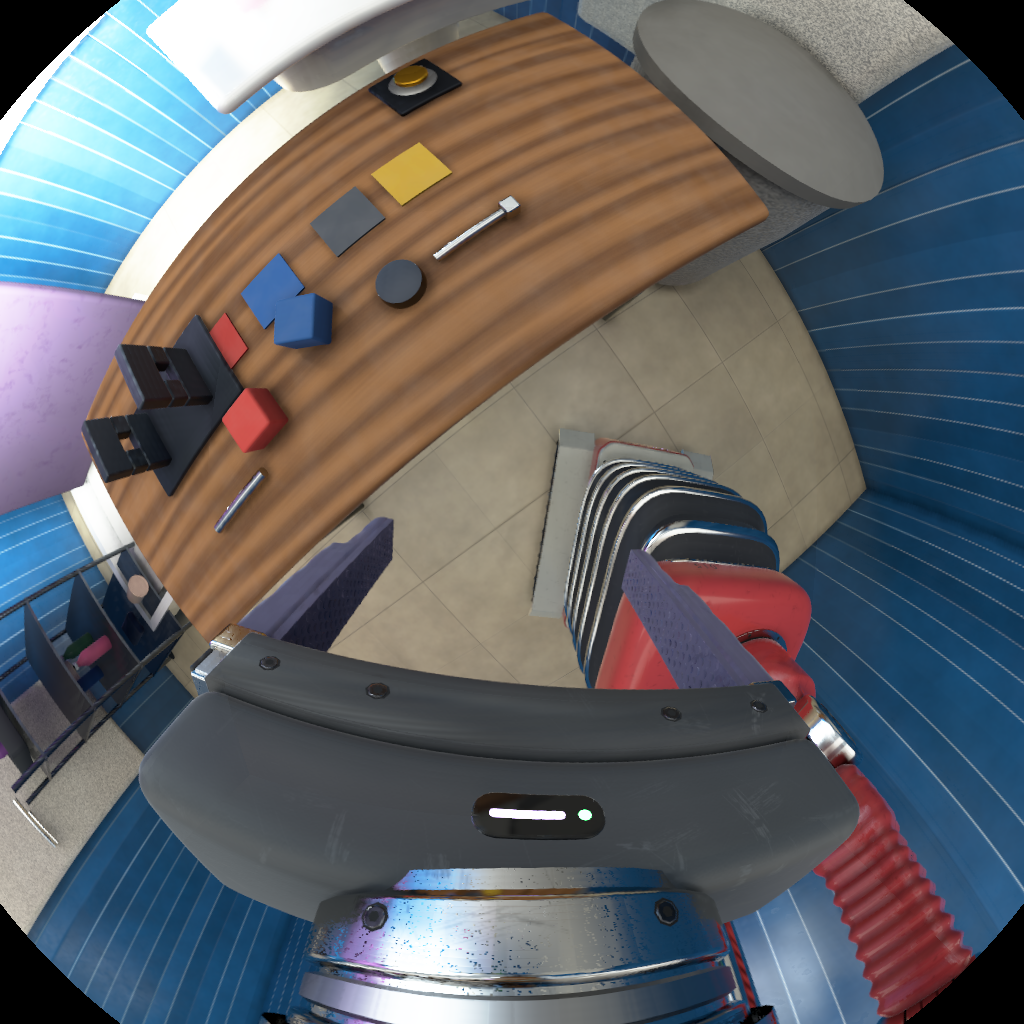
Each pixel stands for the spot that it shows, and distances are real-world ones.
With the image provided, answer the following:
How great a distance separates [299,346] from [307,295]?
68mm

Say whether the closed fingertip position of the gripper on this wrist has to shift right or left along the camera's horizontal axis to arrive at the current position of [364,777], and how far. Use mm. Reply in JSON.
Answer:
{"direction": "left", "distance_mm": 21}

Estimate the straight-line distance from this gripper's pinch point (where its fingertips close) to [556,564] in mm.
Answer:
980

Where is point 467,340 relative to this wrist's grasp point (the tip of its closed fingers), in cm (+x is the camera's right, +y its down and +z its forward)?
(-4.9, -21.5, 19.6)

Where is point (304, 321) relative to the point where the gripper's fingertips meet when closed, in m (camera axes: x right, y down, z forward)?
(-0.224, -0.229, 0.137)

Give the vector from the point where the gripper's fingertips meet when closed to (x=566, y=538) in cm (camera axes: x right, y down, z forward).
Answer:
(16.3, 5.6, 93.9)

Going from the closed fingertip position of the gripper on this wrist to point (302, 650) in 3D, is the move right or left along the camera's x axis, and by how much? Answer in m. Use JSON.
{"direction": "left", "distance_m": 0.044}

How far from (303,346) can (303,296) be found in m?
0.067

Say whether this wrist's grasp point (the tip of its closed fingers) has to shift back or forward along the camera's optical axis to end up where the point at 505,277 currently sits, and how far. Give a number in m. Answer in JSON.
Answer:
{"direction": "forward", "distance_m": 0.177}

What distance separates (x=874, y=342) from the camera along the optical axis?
803 mm

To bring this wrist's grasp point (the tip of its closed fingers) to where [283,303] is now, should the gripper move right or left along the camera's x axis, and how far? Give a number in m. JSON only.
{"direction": "left", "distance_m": 0.254}

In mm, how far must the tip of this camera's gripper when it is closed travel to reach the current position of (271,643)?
146

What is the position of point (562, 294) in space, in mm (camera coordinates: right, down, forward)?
(57, -245, 389)

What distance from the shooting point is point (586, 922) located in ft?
0.074

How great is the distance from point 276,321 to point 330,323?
0.067 meters

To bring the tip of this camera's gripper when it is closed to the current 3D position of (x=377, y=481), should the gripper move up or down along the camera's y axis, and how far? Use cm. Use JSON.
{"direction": "up", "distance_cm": 6.0}

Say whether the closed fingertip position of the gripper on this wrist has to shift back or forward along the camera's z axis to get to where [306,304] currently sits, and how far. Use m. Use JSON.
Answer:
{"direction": "forward", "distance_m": 0.132}

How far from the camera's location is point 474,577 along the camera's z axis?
4.413 ft

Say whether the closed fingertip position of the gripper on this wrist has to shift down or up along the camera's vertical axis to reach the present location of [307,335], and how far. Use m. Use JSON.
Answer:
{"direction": "up", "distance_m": 0.213}

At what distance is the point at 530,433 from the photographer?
47.90 inches
